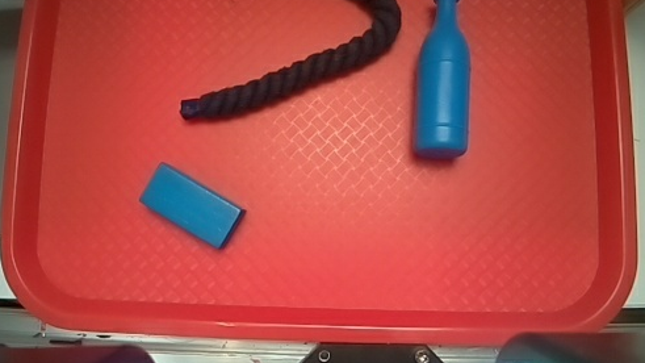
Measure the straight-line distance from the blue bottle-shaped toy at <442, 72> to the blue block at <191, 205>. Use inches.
About 7.2 inches.
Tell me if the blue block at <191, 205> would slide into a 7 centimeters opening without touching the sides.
yes
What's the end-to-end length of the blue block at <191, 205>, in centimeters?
I'd guess 6.4 centimeters.
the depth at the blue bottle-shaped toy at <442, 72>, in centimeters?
27.3 centimeters, roughly.
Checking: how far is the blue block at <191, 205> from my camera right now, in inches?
Close to 11.1 inches.
